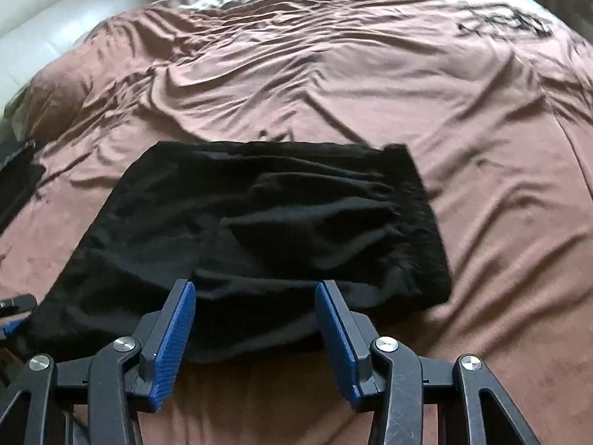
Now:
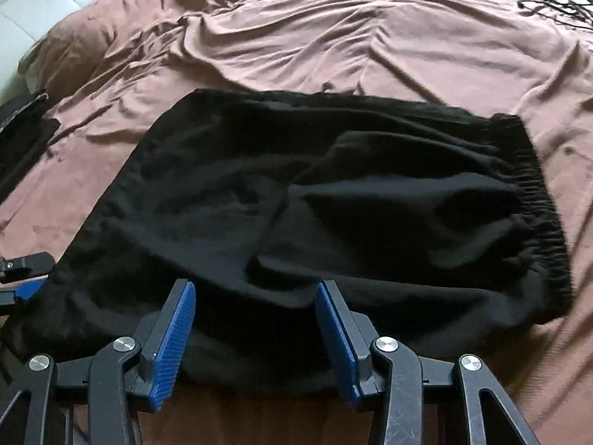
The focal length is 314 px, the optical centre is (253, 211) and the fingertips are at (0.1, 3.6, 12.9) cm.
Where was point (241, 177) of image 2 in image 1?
[190, 214]
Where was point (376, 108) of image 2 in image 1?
[289, 152]
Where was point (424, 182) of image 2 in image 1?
[313, 208]
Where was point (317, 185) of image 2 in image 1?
[238, 217]
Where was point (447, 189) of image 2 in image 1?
[330, 211]
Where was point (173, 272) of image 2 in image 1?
[142, 286]
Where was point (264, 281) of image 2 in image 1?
[198, 285]
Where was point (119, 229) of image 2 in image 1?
[100, 256]
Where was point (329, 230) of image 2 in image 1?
[244, 248]
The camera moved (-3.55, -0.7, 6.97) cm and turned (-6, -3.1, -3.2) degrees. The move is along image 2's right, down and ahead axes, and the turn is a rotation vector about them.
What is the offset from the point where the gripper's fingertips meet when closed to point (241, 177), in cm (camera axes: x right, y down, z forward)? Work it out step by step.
In image 1: (190, 214)
Lens distortion: small
With the camera's turn undone = (190, 214) rotated by (6, 3.1, 3.2) degrees = (208, 178)
Shift in x = 208 − 241 = -33 px
Pixels from centre = 208 − 253 = -45 px
Depth = (focal length × move right − pixels from centre × move ahead) ÷ shift = (314 × (-3.55) − (-45) × 6.97) ÷ (-33) = (-1114.7 − (-313.65)) ÷ (-33) = -801.05 ÷ (-33) = 24.3 cm
Right of the camera = (x − centre x) × depth ÷ focal length = (241 − 253) × 24.3 ÷ 314 = -0.9 cm
Down from the camera = (y − centre y) × depth ÷ focal length = (177 − 211) × 24.3 ÷ 314 = -2.6 cm
From the fingertips = (right, down, depth) − fingertips = (-0.9, -2.6, 24.3) − (0.1, 3.6, 12.9) = (-1.0, -6.2, 11.4) cm
Is that point where the fingertips would close? no
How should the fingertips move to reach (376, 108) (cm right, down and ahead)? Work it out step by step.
In image 1: (289, 152)
Lens distortion: too large to triangulate
Depth ≈ 21.3 cm
Right of the camera ≈ 9.2 cm
Down from the camera ≈ -7.8 cm
From the fingertips = (right, down, depth) − fingertips = (9.2, -7.8, 21.3) − (0.1, 3.6, 12.9) = (9.1, -11.4, 8.4) cm
Is that point where the fingertips would close? no
